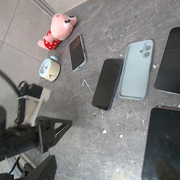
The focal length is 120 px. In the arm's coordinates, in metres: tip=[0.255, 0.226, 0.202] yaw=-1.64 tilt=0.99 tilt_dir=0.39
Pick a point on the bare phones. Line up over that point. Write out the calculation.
Bare phones: at (165, 143)
Where the gripper would land: (155, 150)
Error right in the image ≈ 0.021 m
Error up in the image ≈ 0.011 m
Image right, in the arm's axes = (cos(yaw), sin(yaw)) = (cos(-1.64), sin(-1.64)) = (-0.069, -0.998)
Image up, in the arm's axes = (-sin(yaw), cos(yaw)) = (0.998, -0.069)
Move = error right × image right + error up × image up = 0.021 × (-0.069, -0.998) + 0.011 × (0.998, -0.069) = (0.010, -0.022) m
Target = tip + move = (0.255, 0.226) + (0.010, -0.022) = (0.265, 0.204) m
Length of the move = √(0.010² + (-0.022)²) = 0.024 m
Lined up already (within 0.02 m)? 0.024 ≥ 0.02, so no
